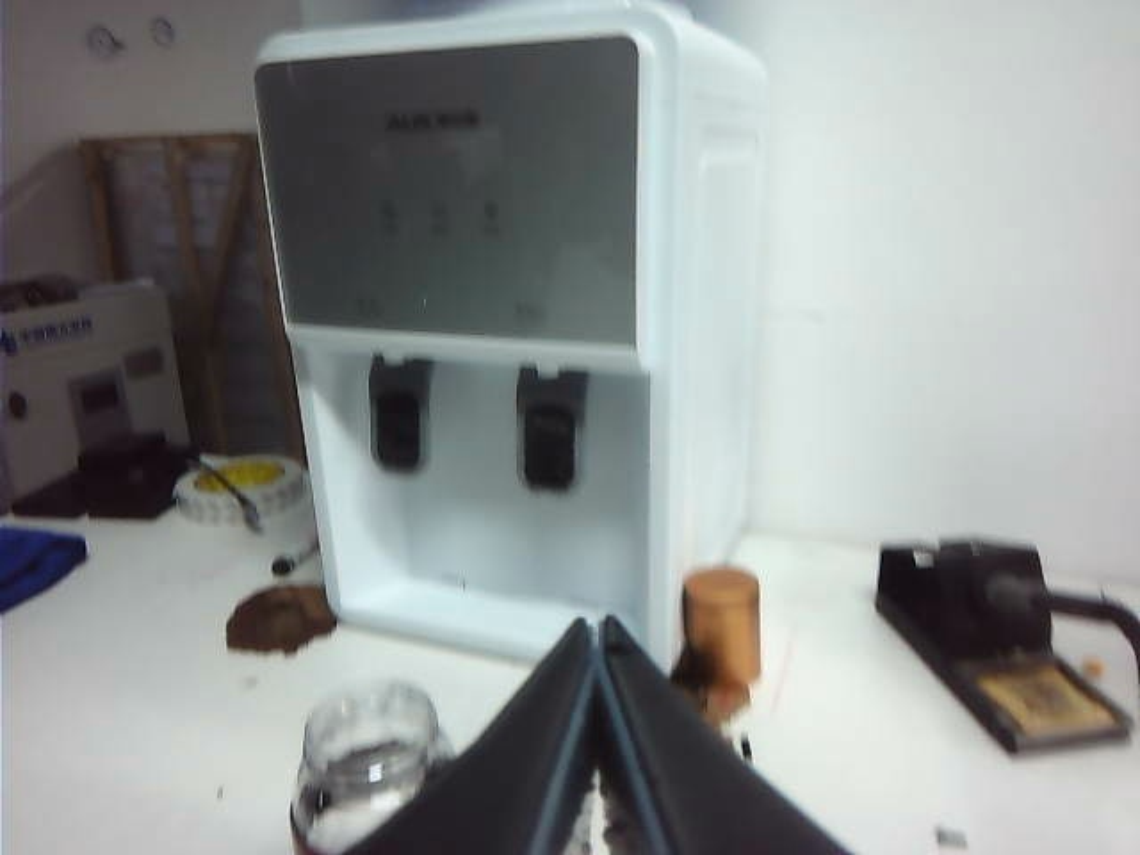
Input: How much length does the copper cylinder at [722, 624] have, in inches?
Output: 2.8 in
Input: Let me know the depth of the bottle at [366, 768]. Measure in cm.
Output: 27.6 cm
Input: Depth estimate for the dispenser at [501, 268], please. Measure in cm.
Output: 43.2 cm
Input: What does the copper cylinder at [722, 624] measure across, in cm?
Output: 4.5 cm
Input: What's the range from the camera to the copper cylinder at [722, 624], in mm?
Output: 491 mm
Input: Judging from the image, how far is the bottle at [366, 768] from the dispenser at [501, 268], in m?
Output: 0.256 m
